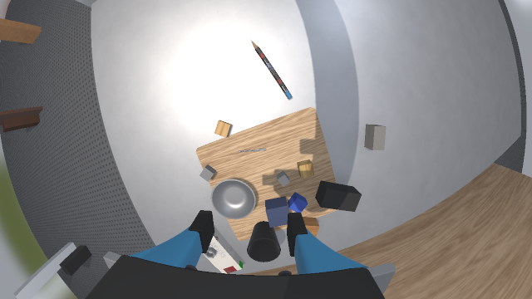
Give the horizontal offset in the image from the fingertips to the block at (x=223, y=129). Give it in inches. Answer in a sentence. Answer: Taken left-right from the claw, the block at (x=223, y=129) is located 2.9 inches left.
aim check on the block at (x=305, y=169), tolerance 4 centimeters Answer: No
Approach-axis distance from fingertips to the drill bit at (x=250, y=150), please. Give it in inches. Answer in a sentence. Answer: In the gripper's forward direction, the gap from the tips to the drill bit at (x=250, y=150) measures 11.2 inches.
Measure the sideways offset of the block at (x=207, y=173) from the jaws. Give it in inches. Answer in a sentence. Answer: Seen from the wrist camera, the block at (x=207, y=173) is offset from the fingertips by 4.4 inches left.
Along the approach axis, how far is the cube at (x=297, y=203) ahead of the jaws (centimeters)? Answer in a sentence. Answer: Only counting the approach direction, the cube at (x=297, y=203) is forward of the fingertip plane by 26.1 centimeters.
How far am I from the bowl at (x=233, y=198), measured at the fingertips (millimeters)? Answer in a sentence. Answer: From the end effector fingertips to the bowl at (x=233, y=198) it is 317 millimeters.
